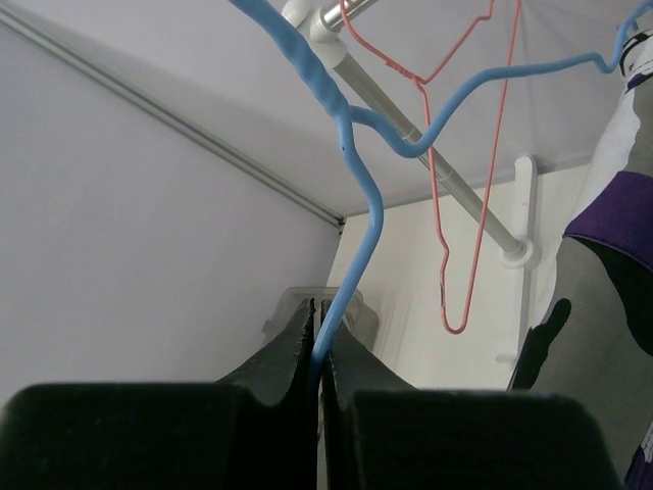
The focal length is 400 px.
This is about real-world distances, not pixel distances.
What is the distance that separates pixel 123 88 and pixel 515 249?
821mm

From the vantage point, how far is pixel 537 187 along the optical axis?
67.4cm

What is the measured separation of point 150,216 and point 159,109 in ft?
0.780

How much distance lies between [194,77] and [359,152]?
0.352 metres

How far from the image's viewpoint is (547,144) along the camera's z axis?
2.141ft

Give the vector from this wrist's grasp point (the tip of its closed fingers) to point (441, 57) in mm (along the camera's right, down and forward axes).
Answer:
(166, -290, 412)

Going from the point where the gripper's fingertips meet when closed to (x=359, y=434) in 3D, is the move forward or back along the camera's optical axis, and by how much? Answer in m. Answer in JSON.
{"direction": "back", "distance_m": 0.115}

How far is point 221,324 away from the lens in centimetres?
92.6

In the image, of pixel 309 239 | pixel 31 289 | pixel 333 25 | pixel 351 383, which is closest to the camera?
pixel 351 383

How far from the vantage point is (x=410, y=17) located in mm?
517

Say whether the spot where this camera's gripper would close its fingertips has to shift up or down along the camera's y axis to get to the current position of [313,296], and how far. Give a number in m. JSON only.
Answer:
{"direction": "down", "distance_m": 0.089}

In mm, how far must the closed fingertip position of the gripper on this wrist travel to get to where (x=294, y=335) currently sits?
46

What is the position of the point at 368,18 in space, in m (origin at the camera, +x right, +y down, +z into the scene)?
(0.057, -0.310, 0.535)

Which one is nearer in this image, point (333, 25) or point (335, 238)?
point (333, 25)

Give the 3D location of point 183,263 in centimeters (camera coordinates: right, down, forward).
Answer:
(-31.8, 3.4, 88.6)

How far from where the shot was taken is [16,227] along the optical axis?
2.335 feet

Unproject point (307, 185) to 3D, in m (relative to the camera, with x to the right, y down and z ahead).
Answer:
(-0.048, -0.161, 1.021)

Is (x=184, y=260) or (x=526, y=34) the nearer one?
(x=526, y=34)

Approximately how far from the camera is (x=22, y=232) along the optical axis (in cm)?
71.6

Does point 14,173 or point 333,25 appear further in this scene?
point 14,173

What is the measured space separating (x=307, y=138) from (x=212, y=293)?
410 millimetres

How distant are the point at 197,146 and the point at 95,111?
0.702 feet

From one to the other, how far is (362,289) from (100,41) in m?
0.718

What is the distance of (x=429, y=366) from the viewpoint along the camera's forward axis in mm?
687

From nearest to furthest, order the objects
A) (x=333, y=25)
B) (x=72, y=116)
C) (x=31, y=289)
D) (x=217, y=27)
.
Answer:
(x=333, y=25), (x=217, y=27), (x=31, y=289), (x=72, y=116)

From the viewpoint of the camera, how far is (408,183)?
0.873 m

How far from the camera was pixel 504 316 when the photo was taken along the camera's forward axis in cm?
60.4
